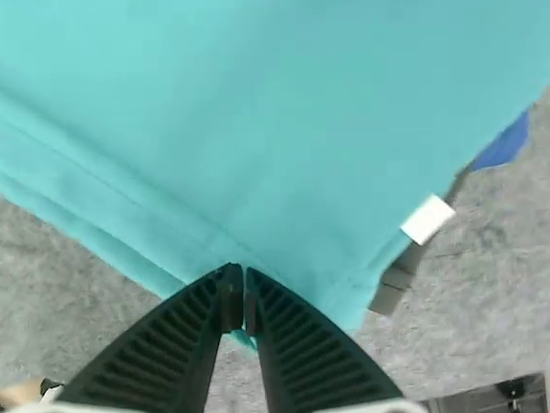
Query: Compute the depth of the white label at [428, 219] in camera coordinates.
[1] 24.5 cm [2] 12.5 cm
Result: 2
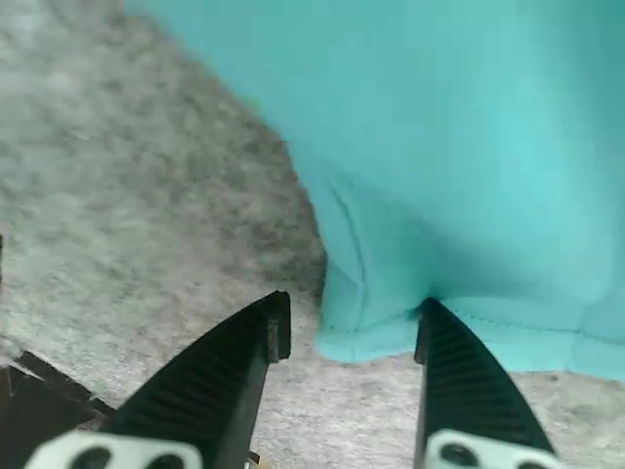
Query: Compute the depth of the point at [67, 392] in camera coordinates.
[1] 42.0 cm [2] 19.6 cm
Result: 2
